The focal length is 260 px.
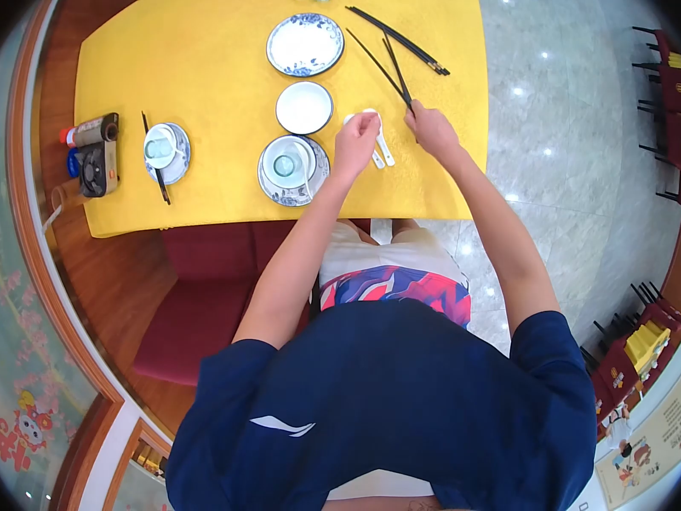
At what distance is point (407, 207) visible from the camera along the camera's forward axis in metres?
0.59

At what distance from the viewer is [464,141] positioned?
1.676 feet

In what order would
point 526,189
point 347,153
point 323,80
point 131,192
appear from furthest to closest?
1. point 526,189
2. point 131,192
3. point 323,80
4. point 347,153

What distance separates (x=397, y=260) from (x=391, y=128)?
0.968 ft

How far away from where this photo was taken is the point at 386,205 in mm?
587

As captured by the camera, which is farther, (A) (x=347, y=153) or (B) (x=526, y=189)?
(B) (x=526, y=189)

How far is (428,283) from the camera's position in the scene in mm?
503

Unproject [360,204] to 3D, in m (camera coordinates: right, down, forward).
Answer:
(0.045, -0.116, 0.592)

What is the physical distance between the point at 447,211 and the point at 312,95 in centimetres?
40.1

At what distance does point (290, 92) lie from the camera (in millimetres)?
444

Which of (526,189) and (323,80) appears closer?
(323,80)

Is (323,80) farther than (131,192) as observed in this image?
No

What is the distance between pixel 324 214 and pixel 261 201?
270 millimetres

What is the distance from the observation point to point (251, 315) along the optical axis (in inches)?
13.81

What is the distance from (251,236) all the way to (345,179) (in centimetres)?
70.2

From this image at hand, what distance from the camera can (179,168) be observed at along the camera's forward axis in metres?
0.54

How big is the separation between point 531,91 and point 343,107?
4.423 ft

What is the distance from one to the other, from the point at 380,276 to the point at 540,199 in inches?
56.02

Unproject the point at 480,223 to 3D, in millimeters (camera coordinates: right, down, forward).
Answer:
(223, -53, 373)

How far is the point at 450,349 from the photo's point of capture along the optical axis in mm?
257

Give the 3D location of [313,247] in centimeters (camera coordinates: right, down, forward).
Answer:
(-4.0, -1.2, 38.7)

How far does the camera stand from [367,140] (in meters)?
0.40

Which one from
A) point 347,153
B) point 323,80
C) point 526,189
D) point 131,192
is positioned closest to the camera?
point 347,153
